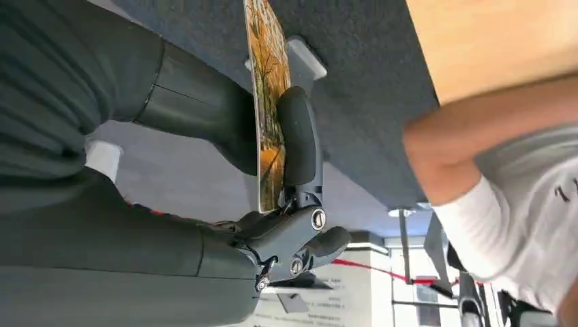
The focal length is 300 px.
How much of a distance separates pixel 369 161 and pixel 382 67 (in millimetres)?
1244

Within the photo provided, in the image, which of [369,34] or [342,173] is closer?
[369,34]

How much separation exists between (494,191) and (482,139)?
0.165m

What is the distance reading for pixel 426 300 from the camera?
5358mm

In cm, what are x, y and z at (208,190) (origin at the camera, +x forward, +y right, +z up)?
(379.8, -104.3, -31.7)

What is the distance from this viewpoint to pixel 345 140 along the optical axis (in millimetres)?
2262

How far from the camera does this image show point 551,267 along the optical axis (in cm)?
53.8

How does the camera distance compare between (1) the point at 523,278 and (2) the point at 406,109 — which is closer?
(1) the point at 523,278

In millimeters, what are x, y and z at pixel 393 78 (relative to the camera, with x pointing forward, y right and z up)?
(1558, 553, 463)

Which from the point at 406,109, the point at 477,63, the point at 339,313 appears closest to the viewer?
the point at 477,63

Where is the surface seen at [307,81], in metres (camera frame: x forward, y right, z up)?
(1.470, 0.092, 0.421)

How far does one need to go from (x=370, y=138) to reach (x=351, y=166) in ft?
1.888

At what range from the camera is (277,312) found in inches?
226.84

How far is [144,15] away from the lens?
4.209 feet

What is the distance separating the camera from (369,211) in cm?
424.5

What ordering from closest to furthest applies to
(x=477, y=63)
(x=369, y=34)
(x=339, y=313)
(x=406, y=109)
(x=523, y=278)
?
(x=477, y=63), (x=523, y=278), (x=369, y=34), (x=406, y=109), (x=339, y=313)

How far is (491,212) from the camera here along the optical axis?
1.737 feet

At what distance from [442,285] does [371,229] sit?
8.456ft

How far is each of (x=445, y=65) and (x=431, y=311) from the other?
6.079m

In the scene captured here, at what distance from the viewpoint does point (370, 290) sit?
494.5 cm

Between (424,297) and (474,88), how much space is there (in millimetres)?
6001

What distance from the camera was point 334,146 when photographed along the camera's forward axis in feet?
7.793

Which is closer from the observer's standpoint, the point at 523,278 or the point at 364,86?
the point at 523,278
